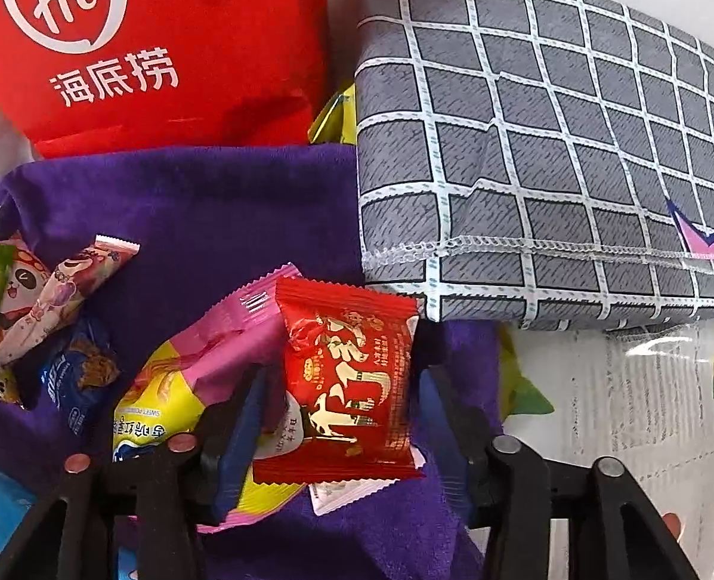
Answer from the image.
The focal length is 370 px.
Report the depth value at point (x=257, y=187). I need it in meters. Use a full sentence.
Point (x=257, y=187) has a depth from the camera of 0.19 meters.
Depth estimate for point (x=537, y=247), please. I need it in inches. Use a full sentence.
Point (x=537, y=247) lies at roughly 6 inches from the camera.
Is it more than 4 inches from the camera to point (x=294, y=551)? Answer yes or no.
yes
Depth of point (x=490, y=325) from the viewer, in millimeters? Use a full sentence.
Measured from the camera, point (x=490, y=325) is 151 millimeters away.
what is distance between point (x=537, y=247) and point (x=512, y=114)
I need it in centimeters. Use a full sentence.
As the crow flies, point (x=537, y=247) to point (x=512, y=114) is 8 centimeters.
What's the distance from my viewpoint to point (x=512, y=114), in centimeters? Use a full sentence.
Along the camera's viewing axis, point (x=512, y=114) is 16 centimeters out.
